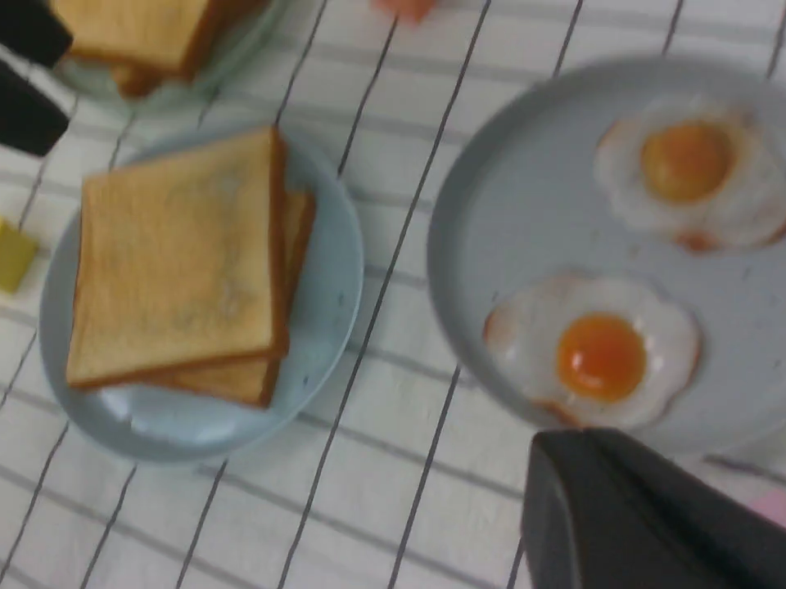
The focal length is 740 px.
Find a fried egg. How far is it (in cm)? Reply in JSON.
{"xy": [594, 342], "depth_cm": 33.2}
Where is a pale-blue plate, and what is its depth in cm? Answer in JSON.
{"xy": [164, 426], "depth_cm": 39.2}
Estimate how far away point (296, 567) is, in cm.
34.6
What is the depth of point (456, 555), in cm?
32.8
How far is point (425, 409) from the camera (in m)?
0.35
